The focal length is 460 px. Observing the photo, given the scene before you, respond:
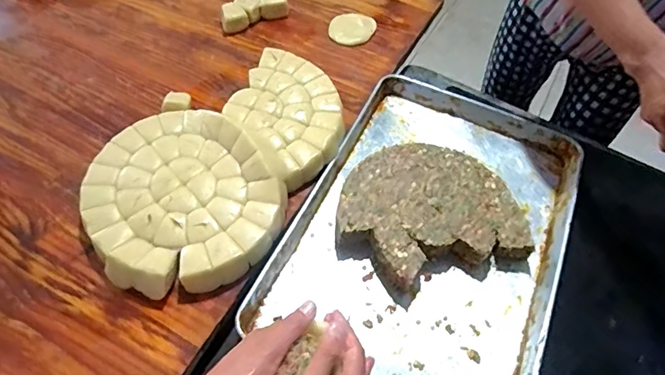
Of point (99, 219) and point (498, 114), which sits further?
point (498, 114)

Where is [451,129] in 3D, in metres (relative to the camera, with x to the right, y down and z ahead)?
(0.240, -0.117, 0.948)

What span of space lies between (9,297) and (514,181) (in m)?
0.864

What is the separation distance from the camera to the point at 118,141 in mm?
775

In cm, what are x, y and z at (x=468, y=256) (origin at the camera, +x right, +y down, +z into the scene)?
(22.3, 11.4, 77.5)

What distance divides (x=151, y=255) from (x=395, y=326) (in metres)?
0.380

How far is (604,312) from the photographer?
73.9cm

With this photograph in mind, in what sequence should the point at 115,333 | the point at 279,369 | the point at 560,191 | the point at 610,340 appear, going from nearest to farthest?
the point at 279,369 → the point at 115,333 → the point at 610,340 → the point at 560,191

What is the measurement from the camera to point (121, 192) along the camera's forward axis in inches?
28.18

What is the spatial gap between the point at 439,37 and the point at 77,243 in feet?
6.611

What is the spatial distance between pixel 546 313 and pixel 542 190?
26.4 cm

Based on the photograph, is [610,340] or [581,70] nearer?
[610,340]

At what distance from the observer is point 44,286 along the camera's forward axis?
0.686m

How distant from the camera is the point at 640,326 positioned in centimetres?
73.6

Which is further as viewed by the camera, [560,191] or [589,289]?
[560,191]

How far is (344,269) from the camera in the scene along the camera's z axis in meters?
0.760

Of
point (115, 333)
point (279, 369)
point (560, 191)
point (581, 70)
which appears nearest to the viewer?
point (279, 369)

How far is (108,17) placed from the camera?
104.7cm

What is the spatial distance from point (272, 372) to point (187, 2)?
990mm

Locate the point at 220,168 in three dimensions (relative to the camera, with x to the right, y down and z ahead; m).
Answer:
(-0.185, -0.031, 0.758)

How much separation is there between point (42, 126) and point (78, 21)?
1.040 feet

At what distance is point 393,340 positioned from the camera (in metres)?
0.690

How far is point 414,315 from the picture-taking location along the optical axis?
28.32 inches
